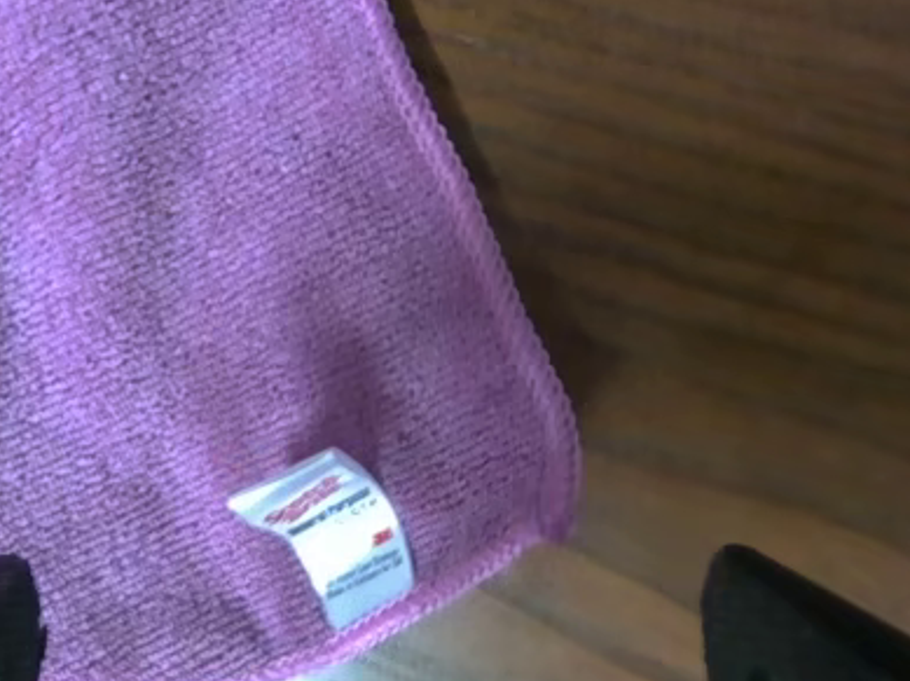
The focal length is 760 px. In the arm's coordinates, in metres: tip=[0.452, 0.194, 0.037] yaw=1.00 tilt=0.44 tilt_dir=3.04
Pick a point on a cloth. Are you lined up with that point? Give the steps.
Cloth: pixel (59, 258)
Where the gripper would land: (402, 525)
Gap right in the picture ≈ -0.064 m
Gap up in the picture ≈ 0.047 m
Picture right, in the arm's axes = (cos(yaw), sin(yaw)) = (cos(1.00), sin(1.00)) = (0.540, 0.841)
Picture up, in the arm's axes = (-sin(yaw), cos(yaw)) = (-0.841, 0.540)
Move = gap right · picture right + gap up · picture up = -0.064 · (0.540, 0.841) + 0.047 · (-0.841, 0.540) = (-0.074, -0.028) m
New position = tip + move = (0.452, 0.194) + (-0.074, -0.028) = (0.378, 0.166) m
Distance to move = √((-0.074)² + (-0.028)²) = 0.079 m
Lined up (within 0.02 m)? 0.079 ≥ 0.02, so no
